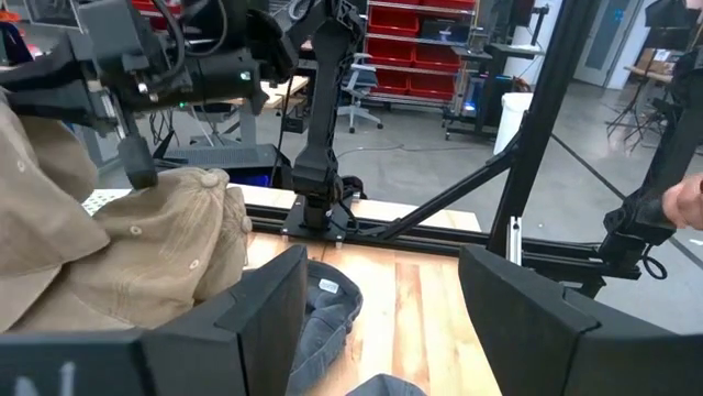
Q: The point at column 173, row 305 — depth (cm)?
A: 28.2
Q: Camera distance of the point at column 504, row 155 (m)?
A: 0.617
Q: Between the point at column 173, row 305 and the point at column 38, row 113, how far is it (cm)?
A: 18.5
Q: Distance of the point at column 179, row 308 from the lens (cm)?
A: 28.7
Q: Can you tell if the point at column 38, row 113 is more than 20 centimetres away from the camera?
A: yes
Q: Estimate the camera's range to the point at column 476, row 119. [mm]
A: 4073
